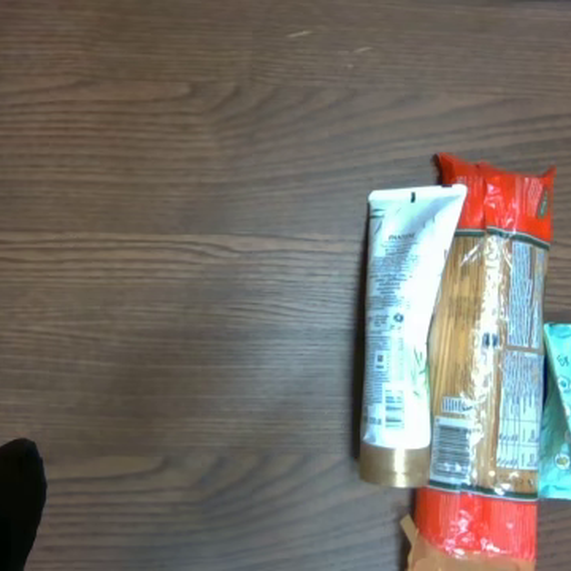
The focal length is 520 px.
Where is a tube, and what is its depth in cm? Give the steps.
Position in the image: (414, 213)
Opposite edges: (406, 486), (417, 187)
Size in the image = √((417 − 406)² + (486 − 187)²) = 299 px
Physical size ≈ 20.9 cm
Depth = focal length × physical size / size in the image = 520 × 20.9 / 299 = 36.3 cm
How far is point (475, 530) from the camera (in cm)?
34.6
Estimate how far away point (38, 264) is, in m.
0.377
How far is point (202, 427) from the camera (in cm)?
37.4
